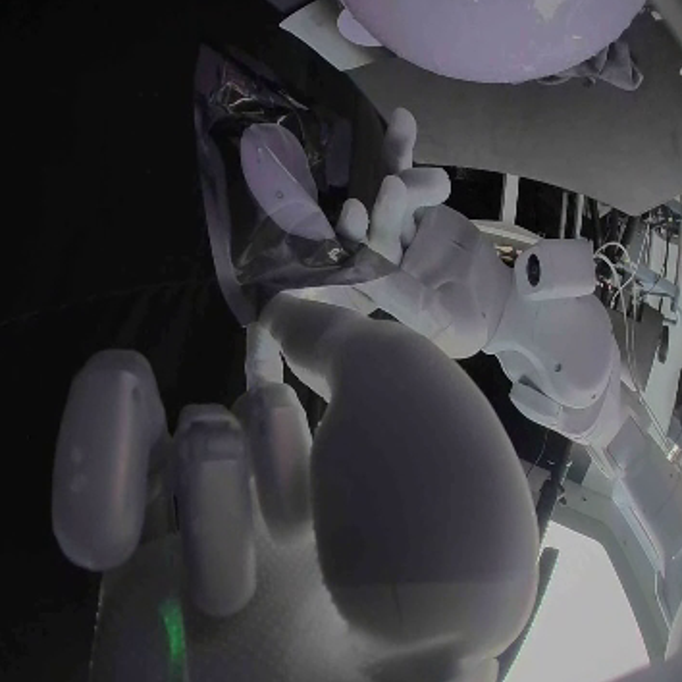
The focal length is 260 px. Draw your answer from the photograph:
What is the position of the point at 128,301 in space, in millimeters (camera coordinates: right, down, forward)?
(-401, -73, 390)

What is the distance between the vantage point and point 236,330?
0.637m

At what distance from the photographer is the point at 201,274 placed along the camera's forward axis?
20.71 inches

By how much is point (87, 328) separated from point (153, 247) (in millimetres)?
178

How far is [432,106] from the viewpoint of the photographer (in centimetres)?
40.4

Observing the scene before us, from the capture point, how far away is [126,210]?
0.357m

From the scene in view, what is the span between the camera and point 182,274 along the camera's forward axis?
485mm

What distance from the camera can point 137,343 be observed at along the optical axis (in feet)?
1.367

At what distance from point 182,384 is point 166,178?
36.4cm

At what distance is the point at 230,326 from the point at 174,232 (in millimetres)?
235

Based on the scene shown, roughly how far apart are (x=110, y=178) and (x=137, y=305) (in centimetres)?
20.5

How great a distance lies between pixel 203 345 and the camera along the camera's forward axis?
1.828 ft

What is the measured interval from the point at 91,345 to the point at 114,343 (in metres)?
0.047

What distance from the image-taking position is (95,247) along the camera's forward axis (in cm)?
32.1

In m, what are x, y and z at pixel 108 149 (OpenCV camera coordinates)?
(-0.395, -0.293, 0.302)

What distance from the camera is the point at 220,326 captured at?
594 mm

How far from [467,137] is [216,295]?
2.075 feet

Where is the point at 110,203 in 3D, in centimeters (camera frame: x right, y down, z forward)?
(-40.1, -21.6, 32.9)
